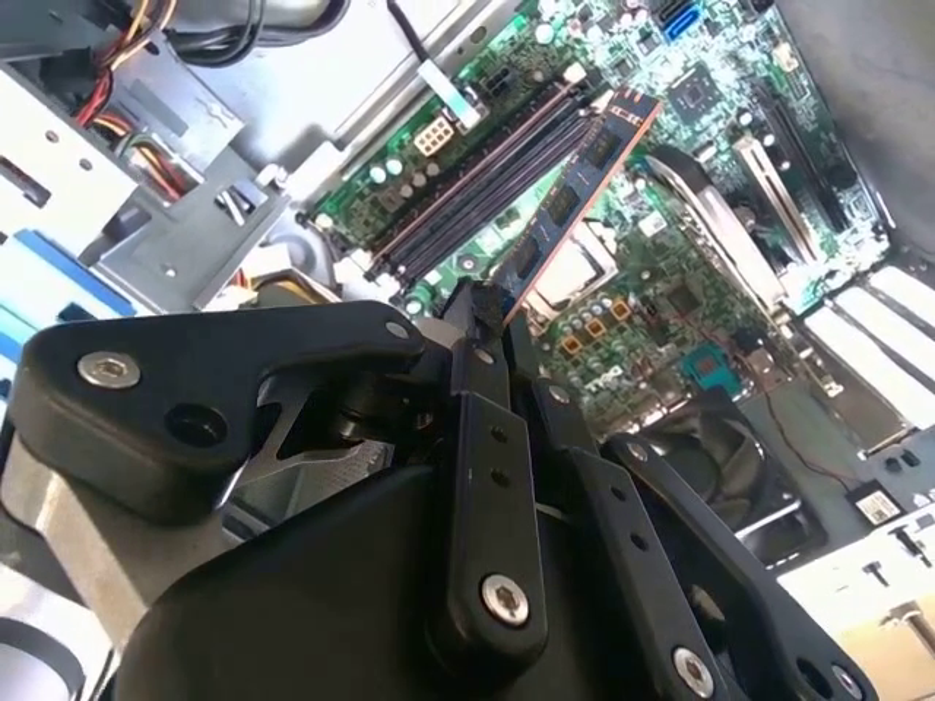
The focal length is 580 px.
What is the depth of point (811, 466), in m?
0.28
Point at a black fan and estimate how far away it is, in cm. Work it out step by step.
Location: (709, 441)
Edge pixels: (681, 409), (795, 557)
Size in pixels = sqrt((795 - 681)^2 + (557 - 409)^2) = 187 px
True size: about 9.9 cm
Distance from the camera = focal length * true size / size in pixels = 580 * 9.9 / 187 = 30.7 cm
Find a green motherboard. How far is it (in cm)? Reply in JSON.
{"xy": [653, 324], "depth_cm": 36.2}
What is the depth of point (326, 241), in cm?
33.4
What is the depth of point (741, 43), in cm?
28.1
